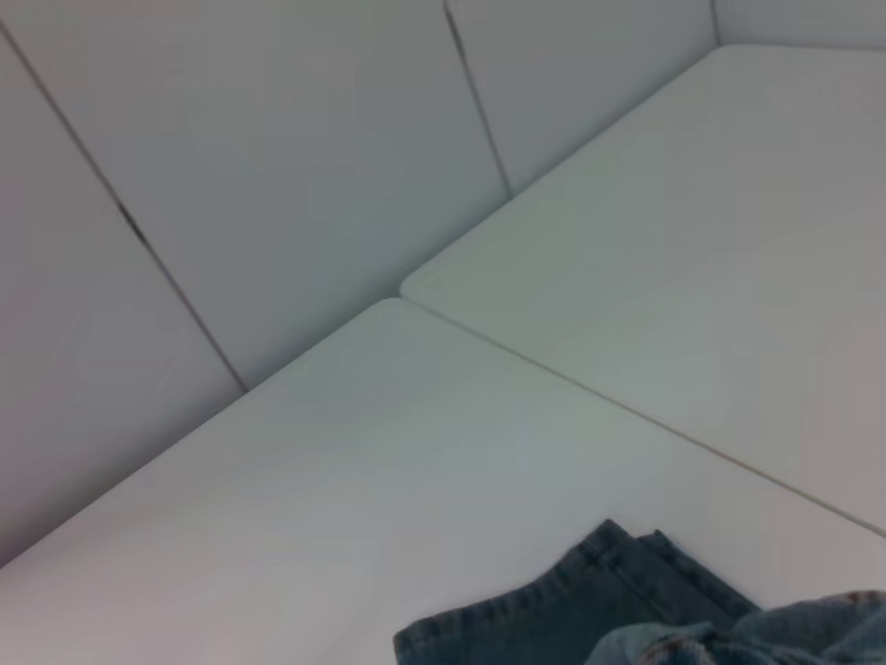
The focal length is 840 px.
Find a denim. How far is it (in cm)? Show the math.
Pixel: (616, 581)
Edges: (394, 642), (699, 566)
Apparent size = sqrt((699 - 394)^2 + (642 - 566)^2) = 314 px
Physical size ≈ 20.2 cm
Depth = focal length * physical size / apparent size = 840 * 20.2 / 314 = 54.0 cm
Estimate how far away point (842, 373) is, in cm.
60.1
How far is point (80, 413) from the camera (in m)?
0.783
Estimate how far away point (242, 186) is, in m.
0.787
